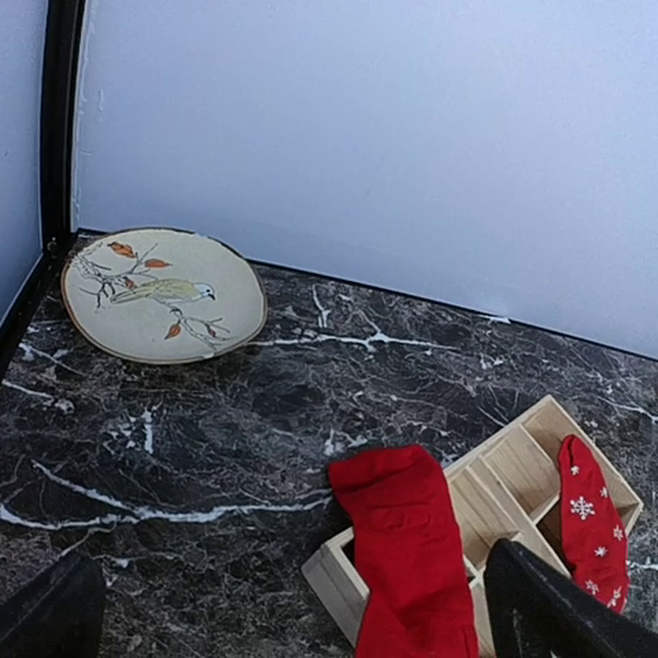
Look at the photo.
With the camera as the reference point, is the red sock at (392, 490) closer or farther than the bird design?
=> closer
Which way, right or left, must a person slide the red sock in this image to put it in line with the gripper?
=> left
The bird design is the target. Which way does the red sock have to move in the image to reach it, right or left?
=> left
